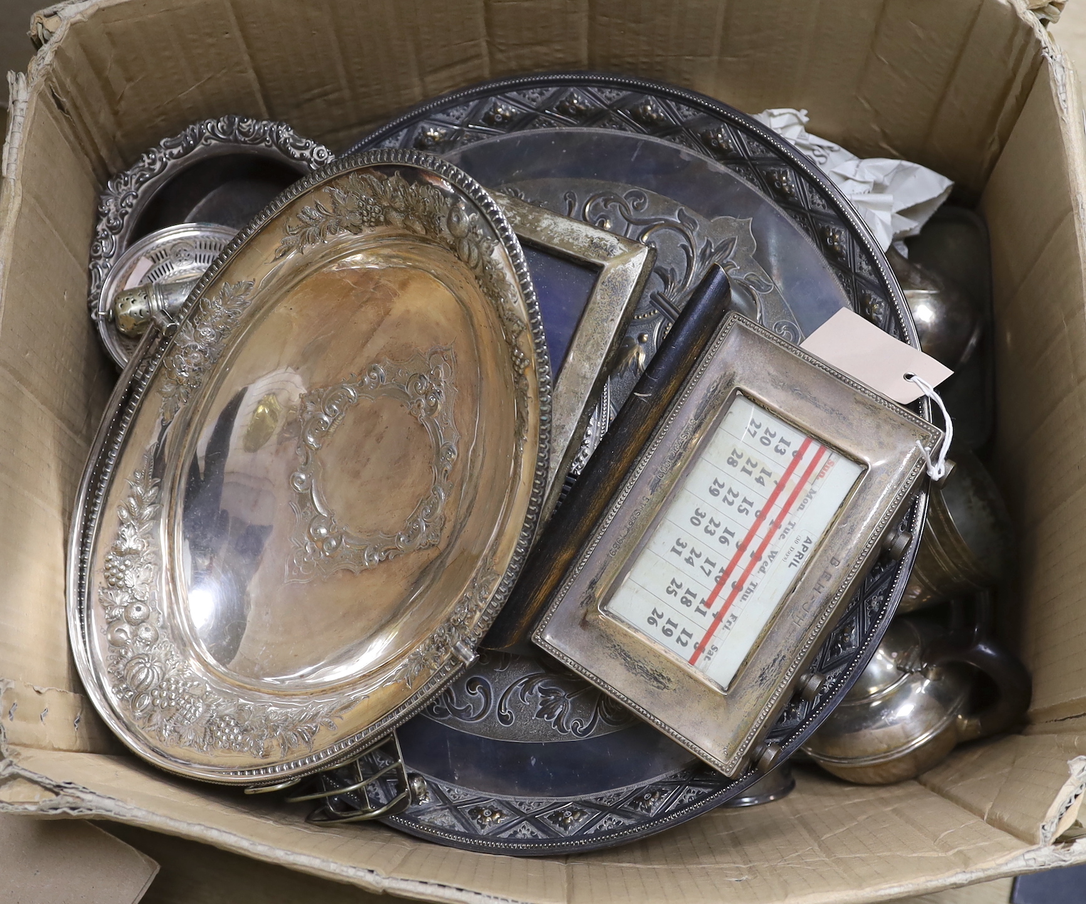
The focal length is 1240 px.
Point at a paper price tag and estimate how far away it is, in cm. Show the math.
Position in the image: (873, 356)
Edges: (816, 330), (937, 384)
Apparent span = sqrt((937 - 816)**2 + (384 - 330)**2) = 133 px
Physical span ~ 6.5 cm
Depth = focal length * physical span / apparent span = 1240 * 6.5 / 133 = 60.6 cm
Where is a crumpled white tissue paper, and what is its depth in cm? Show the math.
Position in the image: (869, 179)
Edges: (762, 112), (927, 218)
Apparent span = sqrt((927 - 762)**2 + (218 - 112)**2) = 196 px
Physical span ~ 11.2 cm
Depth = focal length * physical span / apparent span = 1240 * 11.2 / 196 = 70.9 cm
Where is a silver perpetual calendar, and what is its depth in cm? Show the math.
Position in the image: (735, 543)
Edges: (634, 709), (836, 373)
Apparent span = sqrt((836 - 634)**2 + (709 - 373)**2) = 392 px
Physical span ~ 18.0 cm
Depth = focal length * physical span / apparent span = 1240 * 18.0 / 392 = 56.9 cm
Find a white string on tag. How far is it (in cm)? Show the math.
Position in the image: (947, 436)
Edges: (921, 377), (942, 479)
Apparent span = sqrt((942 - 921)**2 + (479 - 377)**2) = 104 px
Physical span ~ 4.8 cm
Depth = focal length * physical span / apparent span = 1240 * 4.8 / 104 = 57.2 cm
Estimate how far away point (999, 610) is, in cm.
66.9
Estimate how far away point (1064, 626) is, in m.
0.597
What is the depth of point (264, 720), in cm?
58.0
